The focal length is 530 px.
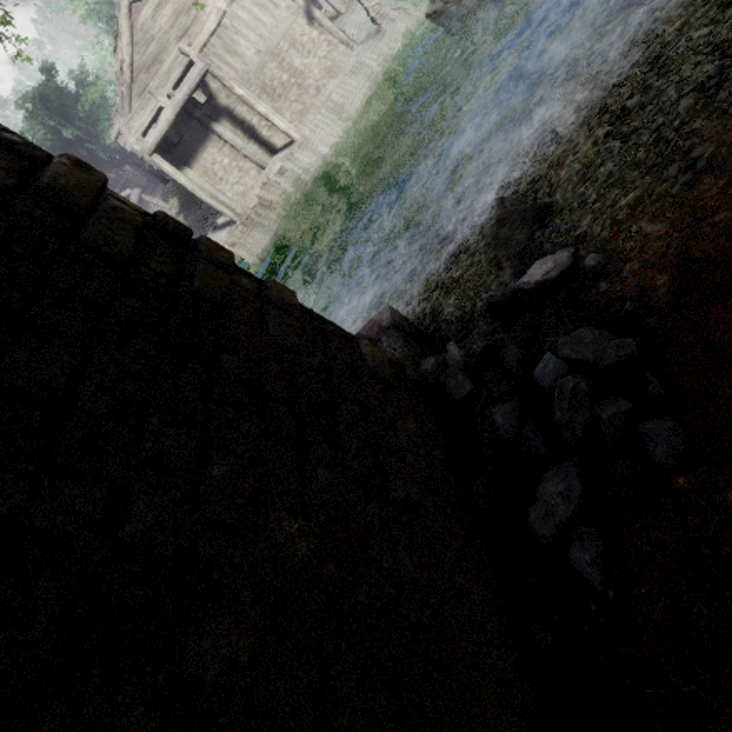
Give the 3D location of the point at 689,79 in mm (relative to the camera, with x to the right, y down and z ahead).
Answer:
(4546, -4036, 6711)

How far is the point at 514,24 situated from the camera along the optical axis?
1475cm

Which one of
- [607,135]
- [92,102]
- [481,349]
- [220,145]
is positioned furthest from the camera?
[92,102]

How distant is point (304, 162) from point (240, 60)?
5.49 meters

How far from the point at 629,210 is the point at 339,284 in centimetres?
1101

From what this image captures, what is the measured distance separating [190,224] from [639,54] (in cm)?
3105

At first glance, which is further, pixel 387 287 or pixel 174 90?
pixel 174 90

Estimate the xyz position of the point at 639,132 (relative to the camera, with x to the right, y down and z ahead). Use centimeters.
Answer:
(400, -343, 714)

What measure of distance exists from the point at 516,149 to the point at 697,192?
239 inches

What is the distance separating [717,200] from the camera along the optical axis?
4906 mm

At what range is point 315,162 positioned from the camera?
79.2 feet

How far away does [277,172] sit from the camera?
2467 cm

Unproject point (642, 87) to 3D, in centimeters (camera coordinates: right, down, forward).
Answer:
(442, -445, 770)

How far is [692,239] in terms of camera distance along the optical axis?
17.1 feet

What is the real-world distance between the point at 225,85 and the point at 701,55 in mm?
20275

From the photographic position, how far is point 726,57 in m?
6.20

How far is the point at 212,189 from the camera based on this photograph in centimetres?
2599

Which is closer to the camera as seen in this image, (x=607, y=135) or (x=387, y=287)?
(x=607, y=135)

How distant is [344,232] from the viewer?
1837 centimetres

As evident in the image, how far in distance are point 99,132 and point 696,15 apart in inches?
1794

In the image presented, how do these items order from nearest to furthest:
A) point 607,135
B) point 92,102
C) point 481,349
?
point 481,349 → point 607,135 → point 92,102

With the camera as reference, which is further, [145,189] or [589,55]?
[145,189]

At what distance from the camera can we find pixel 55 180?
4261mm
